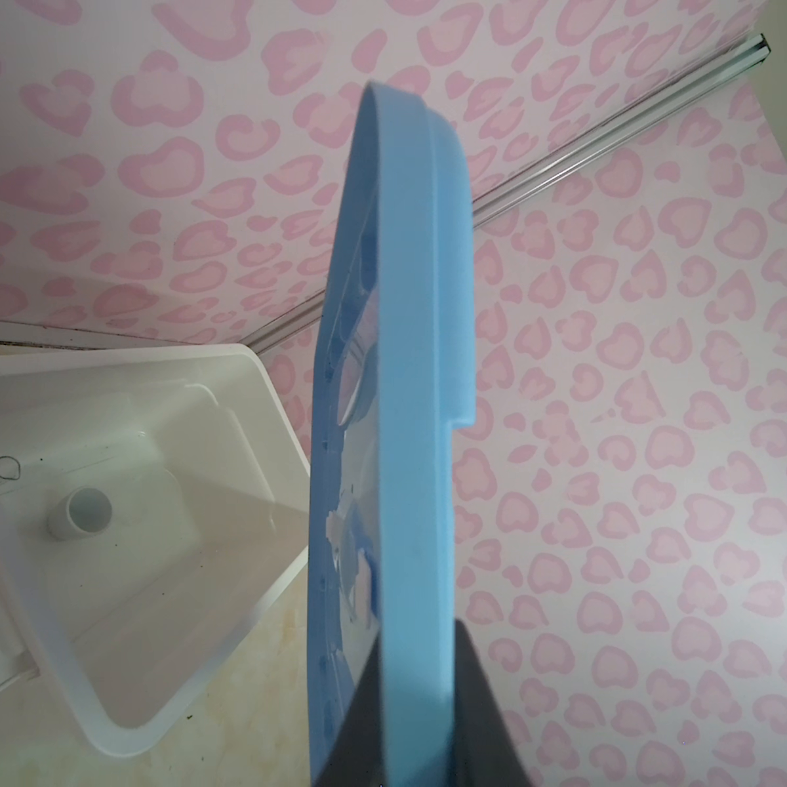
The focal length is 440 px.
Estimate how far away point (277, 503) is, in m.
0.544
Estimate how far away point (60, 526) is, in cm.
40.1
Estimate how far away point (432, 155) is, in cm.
8.5
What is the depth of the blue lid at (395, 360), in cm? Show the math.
True size: about 10.3 cm
Edges: (382, 712), (405, 92)
Size in pixels = sqrt((405 - 382)^2 + (712 - 92)^2) = 620 px
Distance from the camera = focal length * true size / size in pixels = 440 * 10.3 / 620 = 7.3 cm
